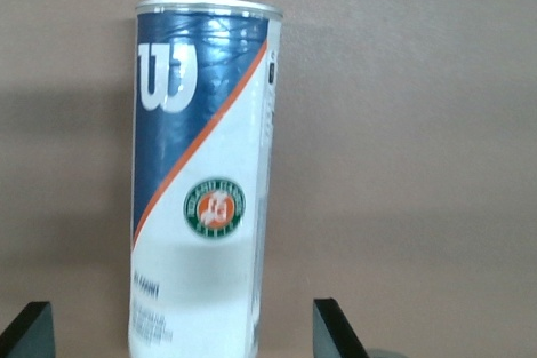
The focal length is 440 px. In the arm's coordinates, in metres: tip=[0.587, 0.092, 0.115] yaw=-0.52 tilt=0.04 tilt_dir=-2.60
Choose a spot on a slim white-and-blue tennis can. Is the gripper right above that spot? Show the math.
Slim white-and-blue tennis can: at (200, 215)
Spot straight below the gripper: (190, 262)
Gap right in the picture ≈ 0.005 m
Gap up in the picture ≈ 0.023 m
Picture right, in the arm's axes = (cos(yaw), sin(yaw)) = (cos(-0.52), sin(-0.52)) = (0.868, -0.497)
Picture up, in the arm's axes = (-sin(yaw), cos(yaw)) = (0.497, 0.868)
Move = gap right × picture right + gap up × picture up = 0.005 × (0.868, -0.497) + 0.023 × (0.497, 0.868) = (0.016, 0.017) m
Target = tip + move = (0.587, 0.092) + (0.016, 0.017) = (0.603, 0.109) m
Length of the move = √(0.016² + 0.017²) = 0.023 m
Lined up (within 0.02 m)? 0.023 ≥ 0.02, so no
